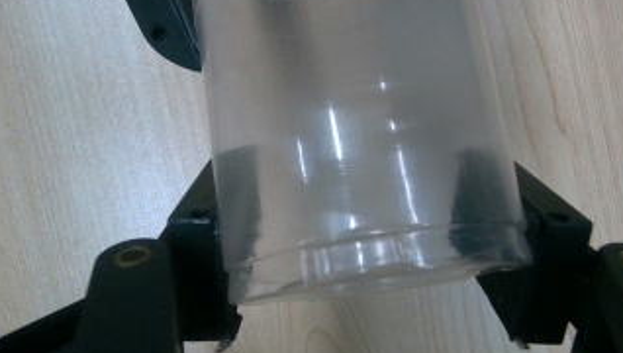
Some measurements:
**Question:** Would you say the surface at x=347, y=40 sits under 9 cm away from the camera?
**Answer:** Yes

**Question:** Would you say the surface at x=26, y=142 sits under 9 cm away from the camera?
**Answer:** No

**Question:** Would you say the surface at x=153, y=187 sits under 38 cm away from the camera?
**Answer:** Yes

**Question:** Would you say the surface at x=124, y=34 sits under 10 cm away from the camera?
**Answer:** No

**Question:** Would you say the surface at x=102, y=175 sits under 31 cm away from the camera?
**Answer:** Yes

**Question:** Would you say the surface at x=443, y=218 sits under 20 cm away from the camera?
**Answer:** Yes

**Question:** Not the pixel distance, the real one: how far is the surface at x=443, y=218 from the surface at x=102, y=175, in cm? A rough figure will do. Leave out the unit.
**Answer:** 15

